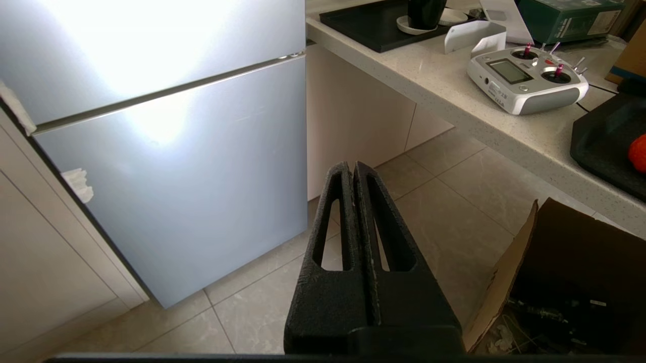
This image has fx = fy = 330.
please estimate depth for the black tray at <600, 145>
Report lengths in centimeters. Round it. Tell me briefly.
The black tray at <600, 145> sits 54 cm from the camera.

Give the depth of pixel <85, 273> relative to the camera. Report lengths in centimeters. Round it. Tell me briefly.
Pixel <85, 273> appears at a camera distance of 96 cm.

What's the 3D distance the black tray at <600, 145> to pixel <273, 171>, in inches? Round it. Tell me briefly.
The Euclidean distance from the black tray at <600, 145> to pixel <273, 171> measures 31 in.

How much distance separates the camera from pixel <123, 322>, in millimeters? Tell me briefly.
The distance between the lens and pixel <123, 322> is 1123 mm.

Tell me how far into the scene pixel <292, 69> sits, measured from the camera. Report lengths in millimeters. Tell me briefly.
In camera coordinates, pixel <292, 69> has a depth of 862 mm.

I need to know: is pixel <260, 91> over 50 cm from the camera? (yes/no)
Yes

